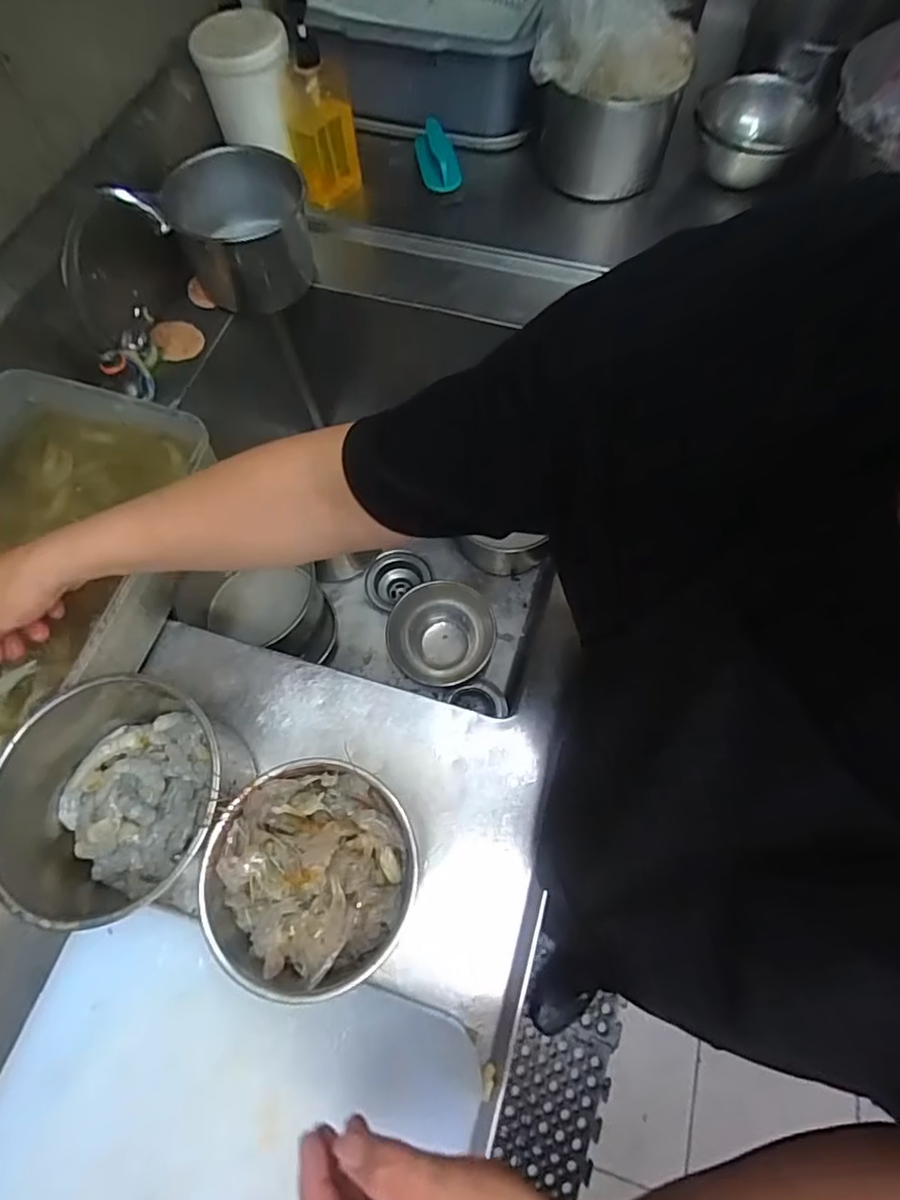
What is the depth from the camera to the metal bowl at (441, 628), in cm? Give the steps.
Opposite edges: (385, 634), (496, 634)
Physical size across the line of sight: about 18.0 cm
Size in pixels = 496 - 385 = 111 px
Focal length: about 570 px
Depth = focal length * physical size / size in pixels = 570 * 18.0 / 111 = 92.4 cm
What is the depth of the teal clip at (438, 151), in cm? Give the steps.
Opposite edges: (427, 119), (450, 193)
Physical size across the line of sight: about 11.2 cm
Size in pixels = sqrt((450 - 427)^2 + (193 - 119)^2) = 77 px
Depth = focal length * physical size / size in pixels = 570 * 11.2 / 77 = 82.9 cm
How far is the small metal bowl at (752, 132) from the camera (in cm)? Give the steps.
Opposite edges: (694, 119), (824, 119)
Physical size across the line of sight: about 17.8 cm
Size in pixels = 824 - 694 = 130 px
Depth = focal length * physical size / size in pixels = 570 * 17.8 / 130 = 78.0 cm
